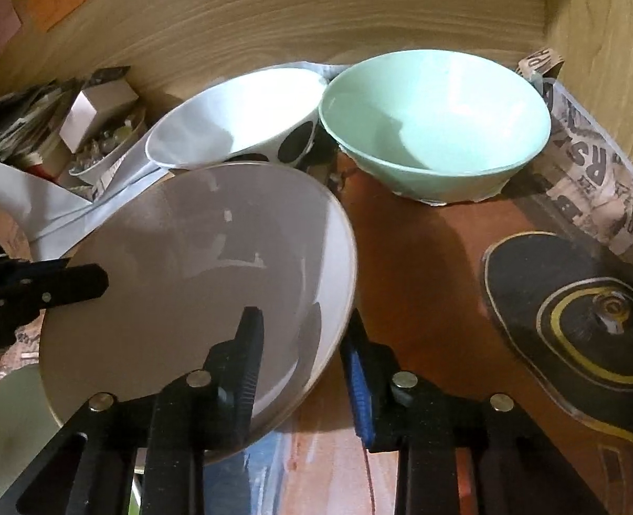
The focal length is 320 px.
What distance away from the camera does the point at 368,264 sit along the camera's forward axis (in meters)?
0.17

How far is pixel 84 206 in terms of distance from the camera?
0.27 metres

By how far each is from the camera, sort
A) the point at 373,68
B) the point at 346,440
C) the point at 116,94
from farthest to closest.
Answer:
the point at 116,94 → the point at 373,68 → the point at 346,440

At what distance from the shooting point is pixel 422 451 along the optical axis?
5.6 cm

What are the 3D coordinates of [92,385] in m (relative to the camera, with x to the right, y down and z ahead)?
(-0.102, 0.062, 0.117)

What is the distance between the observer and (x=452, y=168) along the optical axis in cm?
19.9

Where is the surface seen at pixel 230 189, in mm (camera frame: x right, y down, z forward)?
(-47, -37, 172)

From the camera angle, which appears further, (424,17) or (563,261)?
(424,17)

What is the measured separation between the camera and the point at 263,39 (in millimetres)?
246

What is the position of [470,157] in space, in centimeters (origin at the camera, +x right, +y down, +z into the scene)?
(10.6, -6.6, 19.8)

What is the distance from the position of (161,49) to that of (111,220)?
20.9 cm

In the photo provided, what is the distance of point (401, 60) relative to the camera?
0.21 meters

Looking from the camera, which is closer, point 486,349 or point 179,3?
point 486,349

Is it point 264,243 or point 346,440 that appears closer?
point 346,440

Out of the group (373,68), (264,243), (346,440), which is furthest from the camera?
(373,68)

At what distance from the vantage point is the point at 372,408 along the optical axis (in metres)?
0.07

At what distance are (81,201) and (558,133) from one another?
0.45 metres

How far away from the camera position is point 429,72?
0.676ft

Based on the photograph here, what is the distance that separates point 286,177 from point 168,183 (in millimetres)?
75

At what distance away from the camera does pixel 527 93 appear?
0.16 metres

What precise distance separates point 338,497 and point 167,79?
1.224ft

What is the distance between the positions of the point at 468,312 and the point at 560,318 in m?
0.05

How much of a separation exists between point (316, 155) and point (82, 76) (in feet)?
1.03
